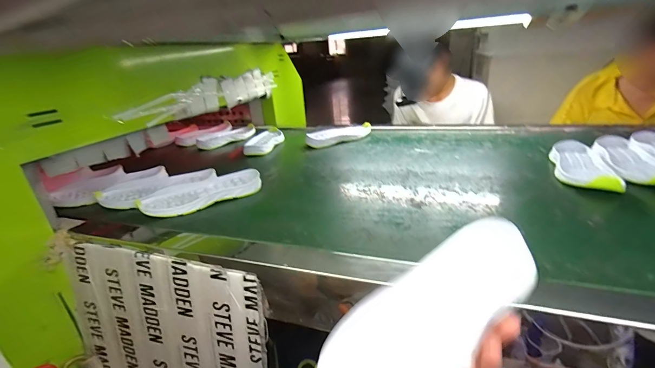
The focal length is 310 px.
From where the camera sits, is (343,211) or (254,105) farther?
(254,105)

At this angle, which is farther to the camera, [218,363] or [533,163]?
[533,163]

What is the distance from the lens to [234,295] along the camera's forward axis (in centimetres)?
38.7

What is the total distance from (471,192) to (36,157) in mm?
665

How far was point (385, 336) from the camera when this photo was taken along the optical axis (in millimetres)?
238

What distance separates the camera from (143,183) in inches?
25.26

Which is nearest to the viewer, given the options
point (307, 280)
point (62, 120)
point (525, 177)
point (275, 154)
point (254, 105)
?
point (307, 280)

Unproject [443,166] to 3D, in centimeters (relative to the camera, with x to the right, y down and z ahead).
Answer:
(23.8, -3.6, 63.7)

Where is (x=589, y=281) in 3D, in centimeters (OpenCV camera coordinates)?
(26.8, 9.9, 31.7)

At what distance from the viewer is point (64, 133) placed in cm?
48.2

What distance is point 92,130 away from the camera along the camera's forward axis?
0.52 m

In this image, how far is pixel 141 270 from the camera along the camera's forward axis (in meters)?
0.43

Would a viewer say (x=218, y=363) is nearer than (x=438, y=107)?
Yes

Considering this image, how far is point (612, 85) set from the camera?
3.948 ft

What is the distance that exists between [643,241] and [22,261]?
2.715 feet

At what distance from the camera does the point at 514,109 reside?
1.58 m

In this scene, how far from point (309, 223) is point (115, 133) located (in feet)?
1.32

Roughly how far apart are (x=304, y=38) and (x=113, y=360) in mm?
1040

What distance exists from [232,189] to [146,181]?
0.728 ft

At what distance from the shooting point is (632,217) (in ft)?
1.38

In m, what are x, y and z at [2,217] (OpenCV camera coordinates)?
(-0.442, 0.046, 0.422)

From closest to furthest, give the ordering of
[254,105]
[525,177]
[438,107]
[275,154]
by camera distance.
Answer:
[525,177], [275,154], [254,105], [438,107]

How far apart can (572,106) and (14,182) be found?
177.0 centimetres
